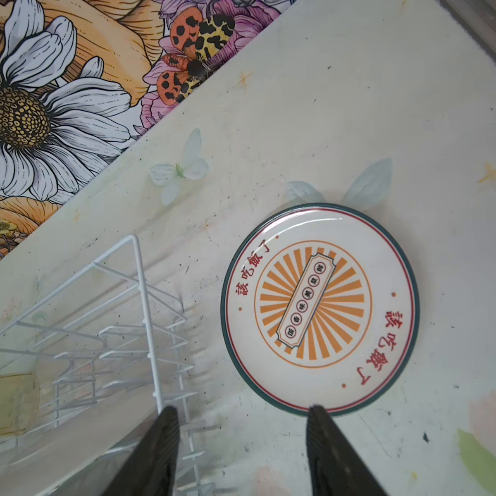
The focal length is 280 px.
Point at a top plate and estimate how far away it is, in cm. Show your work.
Pixel: (320, 292)
Edge pixels: (221, 311), (418, 306)
Span in pixels = sqrt((418 - 221)^2 + (311 - 306)^2) = 197 px
True span: about 17.8 cm
Depth = focal length * true span / span in pixels = 280 * 17.8 / 197 = 25.3 cm
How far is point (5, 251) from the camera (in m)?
0.678
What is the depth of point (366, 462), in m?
0.218
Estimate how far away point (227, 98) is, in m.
0.390
